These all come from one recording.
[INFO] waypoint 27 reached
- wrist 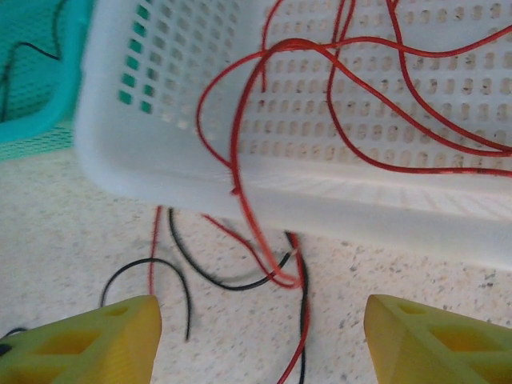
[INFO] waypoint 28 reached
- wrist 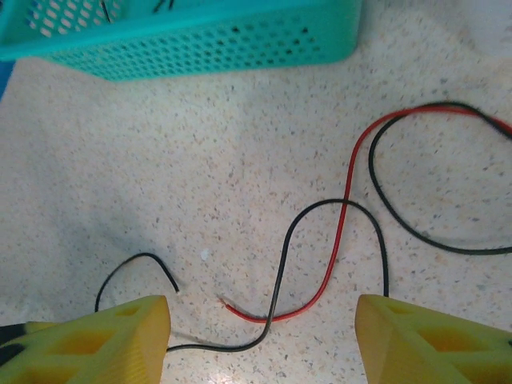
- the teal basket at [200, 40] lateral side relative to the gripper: left
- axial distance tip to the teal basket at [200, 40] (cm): 18
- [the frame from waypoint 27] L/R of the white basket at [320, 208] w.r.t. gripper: right
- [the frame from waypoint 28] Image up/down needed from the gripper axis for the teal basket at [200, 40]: up
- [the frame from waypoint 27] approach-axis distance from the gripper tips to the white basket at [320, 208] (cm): 3
